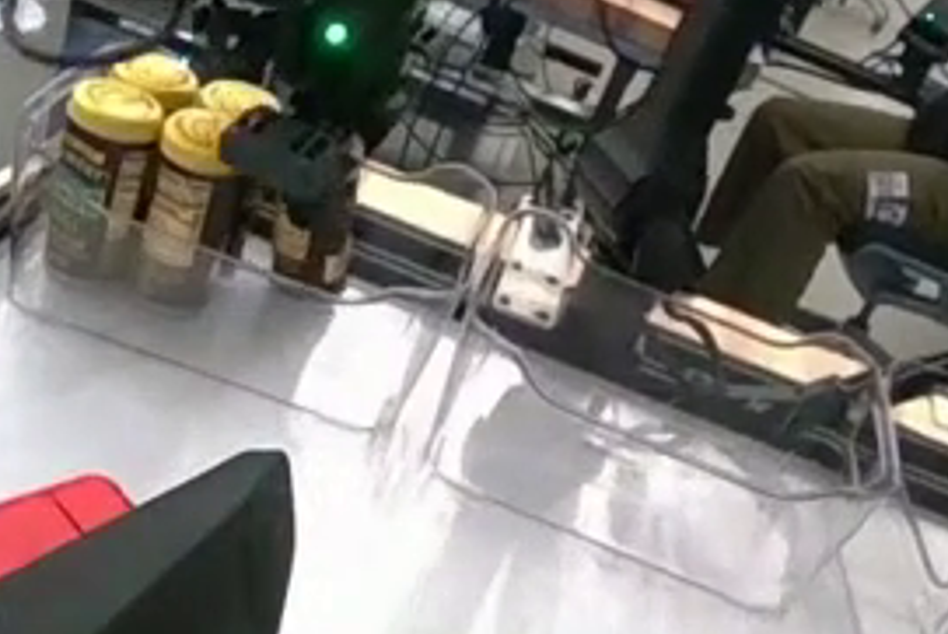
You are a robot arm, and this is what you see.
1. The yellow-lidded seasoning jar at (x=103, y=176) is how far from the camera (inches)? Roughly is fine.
Approximately 24 inches
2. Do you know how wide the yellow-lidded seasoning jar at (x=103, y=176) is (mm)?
Approximately 48 millimeters
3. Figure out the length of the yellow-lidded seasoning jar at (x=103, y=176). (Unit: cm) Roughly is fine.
Approximately 11 centimeters
